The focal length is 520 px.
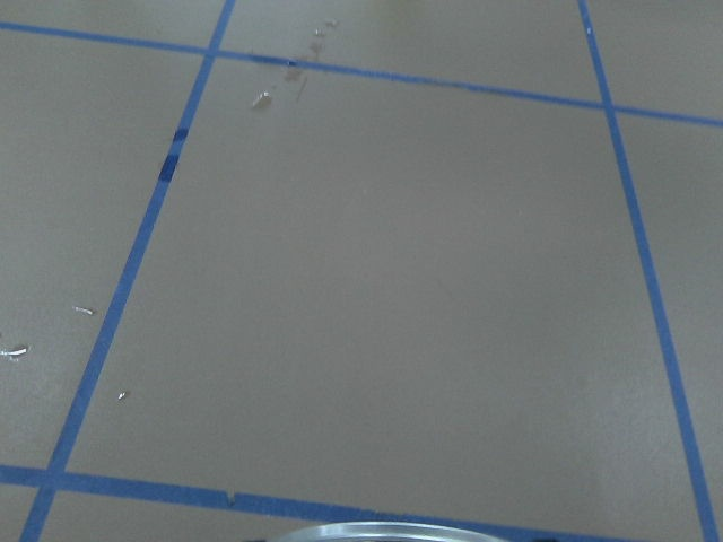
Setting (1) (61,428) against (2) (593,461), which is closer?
(1) (61,428)

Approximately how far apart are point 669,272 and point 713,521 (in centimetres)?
18.9

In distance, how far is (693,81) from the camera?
1.859 feet

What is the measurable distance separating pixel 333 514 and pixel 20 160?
366 mm

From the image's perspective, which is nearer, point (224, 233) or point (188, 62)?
point (224, 233)

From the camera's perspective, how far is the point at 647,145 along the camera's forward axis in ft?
1.662

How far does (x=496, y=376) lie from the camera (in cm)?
36.5

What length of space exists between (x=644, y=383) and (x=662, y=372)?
19 mm

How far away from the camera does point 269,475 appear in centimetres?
31.5

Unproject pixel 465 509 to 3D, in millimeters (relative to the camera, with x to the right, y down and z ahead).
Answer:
(63, 143, 316)

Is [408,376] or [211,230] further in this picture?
[211,230]

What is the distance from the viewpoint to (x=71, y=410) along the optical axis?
1.063ft

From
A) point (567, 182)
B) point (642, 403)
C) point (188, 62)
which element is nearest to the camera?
point (642, 403)

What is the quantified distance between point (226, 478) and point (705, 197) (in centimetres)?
47.0

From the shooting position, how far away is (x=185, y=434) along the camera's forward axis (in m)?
0.324

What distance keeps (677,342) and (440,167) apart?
0.233 meters

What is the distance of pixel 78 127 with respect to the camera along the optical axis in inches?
17.58

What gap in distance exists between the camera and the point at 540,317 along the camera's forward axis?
39.4 centimetres

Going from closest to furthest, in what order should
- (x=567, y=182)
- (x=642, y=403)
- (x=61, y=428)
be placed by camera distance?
(x=61, y=428)
(x=642, y=403)
(x=567, y=182)

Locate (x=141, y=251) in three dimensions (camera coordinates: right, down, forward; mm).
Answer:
(-163, -16, 390)

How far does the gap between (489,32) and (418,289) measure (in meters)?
0.344

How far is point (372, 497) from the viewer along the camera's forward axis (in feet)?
1.032

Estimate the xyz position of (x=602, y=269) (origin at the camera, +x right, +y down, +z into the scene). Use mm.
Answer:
(195, -3, 424)
